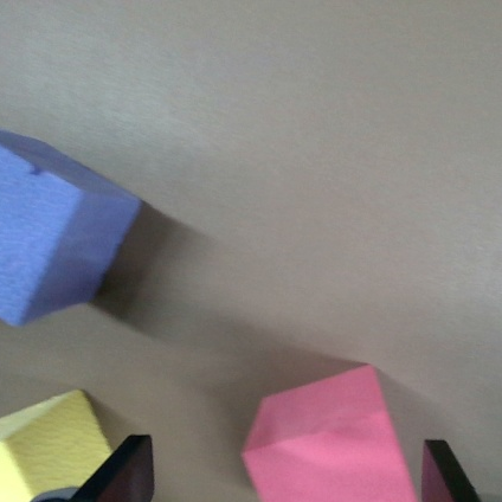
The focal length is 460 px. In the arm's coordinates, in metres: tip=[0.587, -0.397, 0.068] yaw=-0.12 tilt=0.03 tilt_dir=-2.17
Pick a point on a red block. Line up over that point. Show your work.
Red block: pixel (338, 474)
Spot straight below the gripper: (291, 444)
Error right in the image ~ 0.018 m
Error up in the image ~ -0.012 m
Image right, in the arm's axes = (cos(yaw), sin(yaw)) = (cos(-0.12), sin(-0.12)) = (0.993, -0.120)
Image up, in the arm's axes = (-sin(yaw), cos(yaw)) = (0.120, 0.993)
Move = error right * image right + error up * image up = 0.018 * (0.993, -0.120) + (-0.012) * (0.120, 0.993) = (0.016, -0.014) m
New position = tip + move = (0.587, -0.397) + (0.016, -0.014) = (0.603, -0.411) m
Length of the move = sqrt(0.016**2 + (-0.014)**2) = 0.021 m
Lined up to begin with (within 0.02 m)? 0.021 >= 0.02, so no
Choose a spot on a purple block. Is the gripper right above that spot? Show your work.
Purple block: pixel (24, 225)
Spot straight below the gripper: (291, 444)
Error right in the image ~ -0.096 m
Error up in the image ~ 0.087 m
Image right, in the arm's axes = (cos(yaw), sin(yaw)) = (cos(-0.12), sin(-0.12)) = (0.993, -0.120)
Image up, in the arm's axes = (-sin(yaw), cos(yaw)) = (0.120, 0.993)
Move = error right * image right + error up * image up = -0.096 * (0.993, -0.120) + 0.087 * (0.120, 0.993) = (-0.085, 0.098) m
New position = tip + move = (0.587, -0.397) + (-0.085, 0.098) = (0.502, -0.299) m
Length of the move = sqrt((-0.085)**2 + 0.098**2) = 0.130 m
Lined up (within 0.02 m)? 0.130 >= 0.02, so no
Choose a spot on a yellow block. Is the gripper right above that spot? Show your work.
Yellow block: pixel (6, 468)
Spot straight below the gripper: (291, 444)
Error right in the image ~ -0.115 m
Error up in the image ~ -0.009 m
Image right, in the arm's axes = (cos(yaw), sin(yaw)) = (cos(-0.12), sin(-0.12)) = (0.993, -0.120)
Image up, in the arm's axes = (-sin(yaw), cos(yaw)) = (0.120, 0.993)
Move = error right * image right + error up * image up = -0.115 * (0.993, -0.120) + (-0.009) * (0.120, 0.993) = (-0.115, 0.005) m
New position = tip + move = (0.587, -0.397) + (-0.115, 0.005) = (0.472, -0.392) m
Length of the move = sqrt((-0.115)**2 + 0.005**2) = 0.115 m
Lined up (within 0.02 m)? 0.115 >= 0.02, so no
